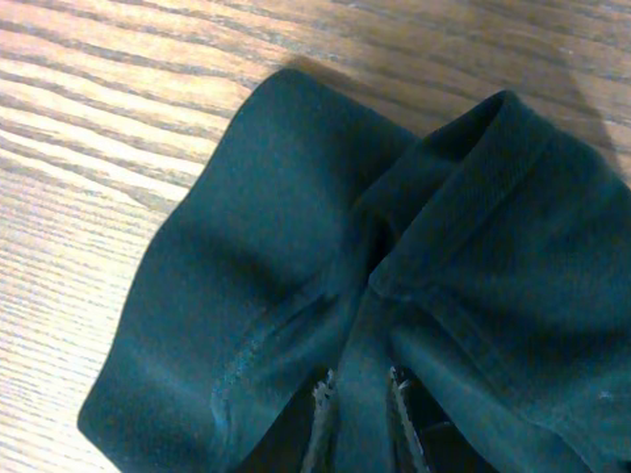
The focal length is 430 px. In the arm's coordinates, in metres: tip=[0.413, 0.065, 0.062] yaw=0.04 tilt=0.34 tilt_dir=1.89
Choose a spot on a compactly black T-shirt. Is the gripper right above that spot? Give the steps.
Compactly black T-shirt: at (368, 248)
Going straight down, the gripper lands at: (372, 322)
Offset right in the image ≈ -0.003 m
Offset up in the image ≈ 0.023 m
Image right, in the arm's axes = (cos(yaw), sin(yaw)) = (cos(0.04), sin(0.04)) = (0.999, 0.040)
Image up, in the arm's axes = (-sin(yaw), cos(yaw)) = (-0.040, 0.999)
Move = offset right × image right + offset up × image up = -0.003 × (0.999, 0.040) + 0.023 × (-0.040, 0.999) = (-0.004, 0.023) m
Goal = tip + move = (0.413, 0.065) + (-0.004, 0.023) = (0.409, 0.088) m
Length of the move = √((-0.004)² + 0.023²) = 0.023 m
Lined up (within 0.02 m)? 0.023 ≥ 0.02, so no
